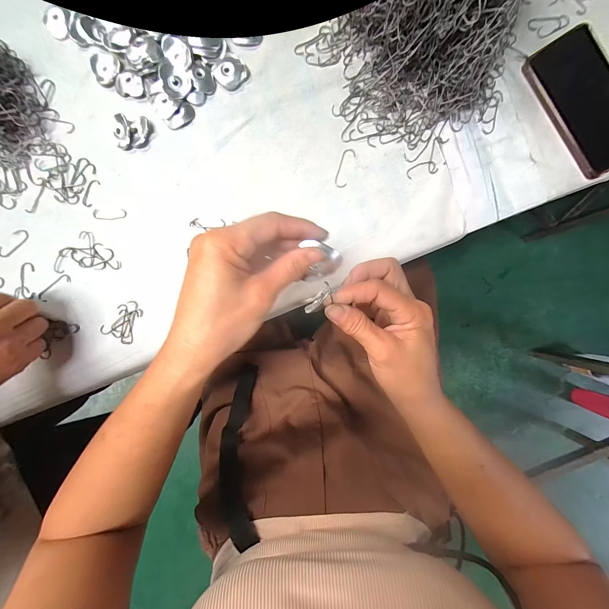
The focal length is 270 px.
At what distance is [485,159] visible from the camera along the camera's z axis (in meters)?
0.33

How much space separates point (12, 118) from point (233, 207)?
0.864ft

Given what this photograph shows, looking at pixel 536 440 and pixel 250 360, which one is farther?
pixel 536 440

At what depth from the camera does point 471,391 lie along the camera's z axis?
114.0 centimetres

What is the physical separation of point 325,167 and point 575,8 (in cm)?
36.1

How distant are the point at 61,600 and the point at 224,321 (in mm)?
225

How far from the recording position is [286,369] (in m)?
0.42

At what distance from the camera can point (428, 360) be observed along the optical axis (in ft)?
0.65

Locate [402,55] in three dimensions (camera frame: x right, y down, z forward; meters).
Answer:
(0.112, -0.283, 0.307)

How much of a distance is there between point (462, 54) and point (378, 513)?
0.50 meters

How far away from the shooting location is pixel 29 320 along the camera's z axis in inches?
11.21

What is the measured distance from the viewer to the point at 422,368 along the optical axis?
197mm

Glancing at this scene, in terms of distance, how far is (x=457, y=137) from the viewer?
1.088ft

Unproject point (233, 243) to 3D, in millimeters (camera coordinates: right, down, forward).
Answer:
(-42, -36, 160)

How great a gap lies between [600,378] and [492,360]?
13.94 inches

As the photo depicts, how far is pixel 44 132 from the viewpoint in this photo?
1.046ft

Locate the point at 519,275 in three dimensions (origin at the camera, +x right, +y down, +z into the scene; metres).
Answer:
(0.884, -0.120, 1.111)

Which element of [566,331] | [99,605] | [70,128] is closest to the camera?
[99,605]

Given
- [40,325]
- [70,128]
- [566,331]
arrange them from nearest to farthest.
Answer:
1. [40,325]
2. [70,128]
3. [566,331]

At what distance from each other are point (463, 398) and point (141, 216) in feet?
4.26

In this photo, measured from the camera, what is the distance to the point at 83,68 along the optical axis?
0.33 metres

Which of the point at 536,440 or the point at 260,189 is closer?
the point at 260,189

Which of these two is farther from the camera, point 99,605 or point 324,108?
point 324,108
